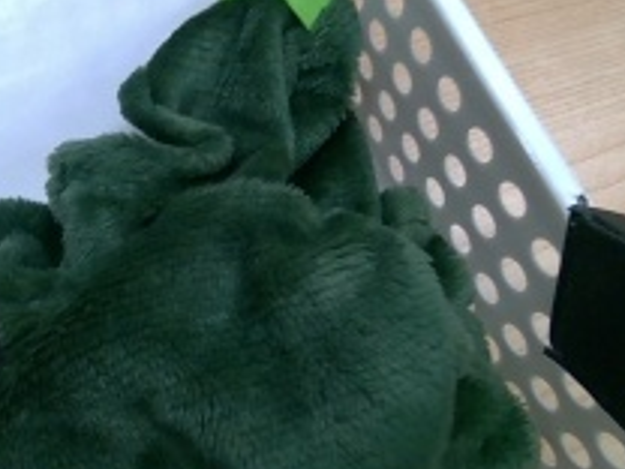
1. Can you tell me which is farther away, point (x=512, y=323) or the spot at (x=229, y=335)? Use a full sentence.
Checking point (x=512, y=323) against the spot at (x=229, y=335), the farther from the camera turns out to be point (x=512, y=323).
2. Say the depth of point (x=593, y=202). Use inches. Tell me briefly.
The depth of point (x=593, y=202) is 8.8 inches.
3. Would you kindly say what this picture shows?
The picture shows a soft, dark green fluffy item bunched up inside a light-coloured container with a perforated side.
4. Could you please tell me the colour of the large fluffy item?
The large fluffy item is dark green.
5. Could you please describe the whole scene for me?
A dark green, fluffy, fabric-like item lies in folds inside a pale container whose side is covered in round holes, with a bit of bright green at the top edge. A light wood-grain surface is visible outside the container at the upper right. A black object, probably part of the gripper, juts in from the right edge.
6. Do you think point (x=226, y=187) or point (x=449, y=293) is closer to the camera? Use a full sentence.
In this photo, of point (x=226, y=187) and point (x=449, y=293), the one closer to the camera is point (x=226, y=187).
